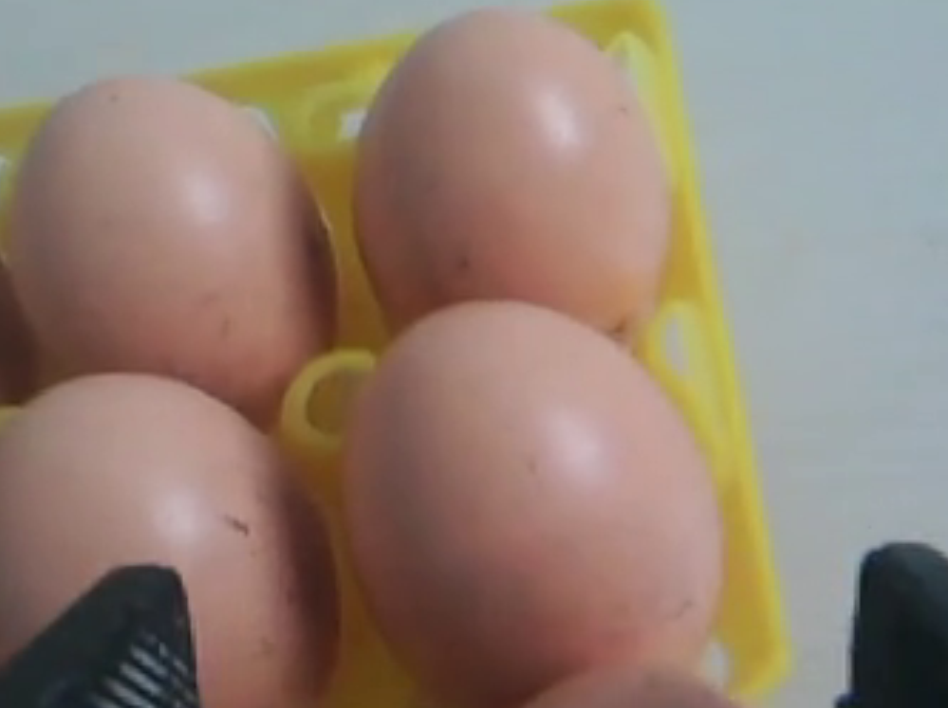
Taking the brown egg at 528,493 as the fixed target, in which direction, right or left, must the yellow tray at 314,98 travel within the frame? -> Right
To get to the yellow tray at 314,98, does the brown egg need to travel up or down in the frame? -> Up
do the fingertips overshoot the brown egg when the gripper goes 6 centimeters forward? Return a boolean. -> True
